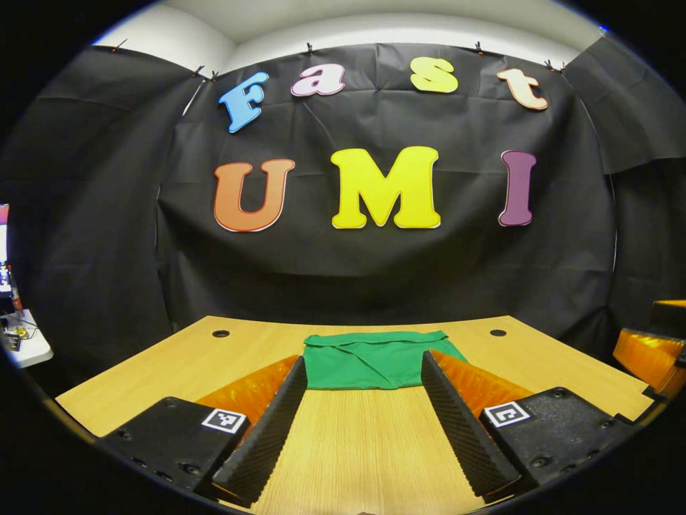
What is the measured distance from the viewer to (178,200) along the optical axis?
685mm

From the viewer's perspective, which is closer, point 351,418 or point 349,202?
point 351,418

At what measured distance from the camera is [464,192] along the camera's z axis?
0.58 m

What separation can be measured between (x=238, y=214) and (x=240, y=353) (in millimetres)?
494

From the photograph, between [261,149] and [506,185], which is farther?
[261,149]

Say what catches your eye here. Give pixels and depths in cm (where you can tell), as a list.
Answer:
- counter (359,444)
- shirt (370,361): 46.4 cm

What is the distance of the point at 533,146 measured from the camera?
0.47 m

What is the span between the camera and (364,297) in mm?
711

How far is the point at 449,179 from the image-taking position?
57.9 cm

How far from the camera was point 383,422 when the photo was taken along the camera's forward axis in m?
0.27

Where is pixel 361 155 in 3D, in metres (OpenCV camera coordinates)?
(0.053, -0.349, 0.628)

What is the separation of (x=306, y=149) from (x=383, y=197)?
316 millimetres

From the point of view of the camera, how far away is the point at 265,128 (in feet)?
2.19

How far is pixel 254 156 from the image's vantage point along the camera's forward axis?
69.0cm

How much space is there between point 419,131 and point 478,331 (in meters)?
0.71

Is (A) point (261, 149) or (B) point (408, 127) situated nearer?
(B) point (408, 127)

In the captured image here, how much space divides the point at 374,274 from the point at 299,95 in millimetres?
761

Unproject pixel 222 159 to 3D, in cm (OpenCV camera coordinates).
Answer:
(-44.7, -40.8, 68.8)
